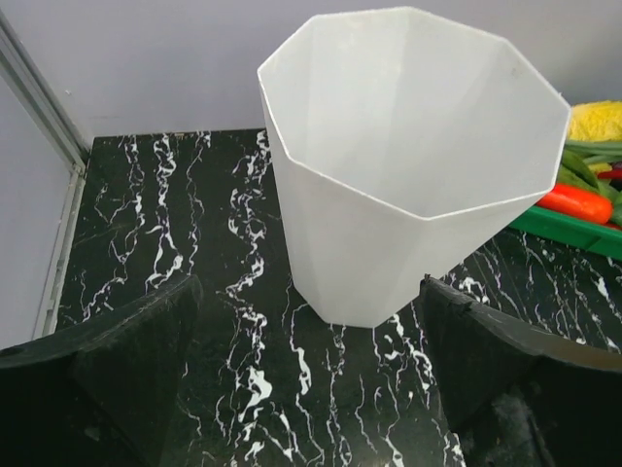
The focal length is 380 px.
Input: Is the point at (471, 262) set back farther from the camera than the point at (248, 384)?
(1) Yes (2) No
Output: 1
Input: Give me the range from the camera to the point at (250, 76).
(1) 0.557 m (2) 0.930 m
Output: 1
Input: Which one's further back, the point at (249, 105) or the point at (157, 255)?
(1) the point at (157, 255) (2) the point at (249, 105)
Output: 2
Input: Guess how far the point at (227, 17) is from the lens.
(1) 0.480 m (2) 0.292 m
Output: 1
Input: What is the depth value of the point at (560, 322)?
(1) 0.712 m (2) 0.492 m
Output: 2
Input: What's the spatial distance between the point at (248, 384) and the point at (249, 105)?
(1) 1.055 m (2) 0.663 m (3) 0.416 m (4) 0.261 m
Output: 3
